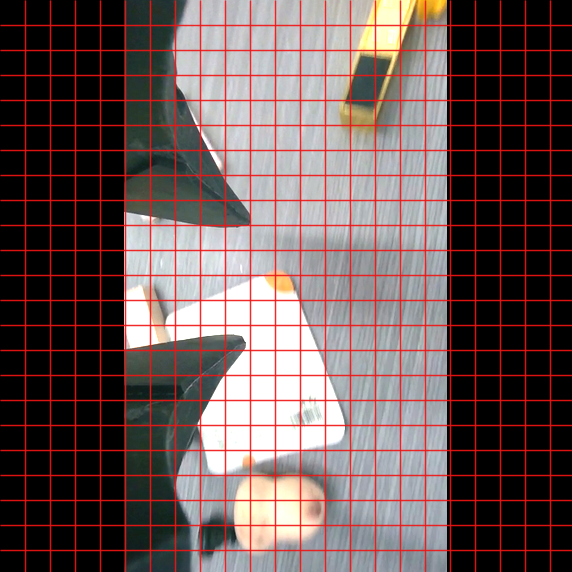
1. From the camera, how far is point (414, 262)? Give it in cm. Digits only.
19.9
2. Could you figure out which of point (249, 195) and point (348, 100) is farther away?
point (249, 195)
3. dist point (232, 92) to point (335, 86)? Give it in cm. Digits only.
7.3
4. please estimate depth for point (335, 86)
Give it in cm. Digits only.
21.5
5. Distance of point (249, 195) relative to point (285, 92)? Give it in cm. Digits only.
7.4
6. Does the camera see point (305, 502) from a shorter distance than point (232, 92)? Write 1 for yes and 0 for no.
1
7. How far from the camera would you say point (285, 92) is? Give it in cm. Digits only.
22.3
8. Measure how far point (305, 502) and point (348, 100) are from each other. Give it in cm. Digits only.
23.3
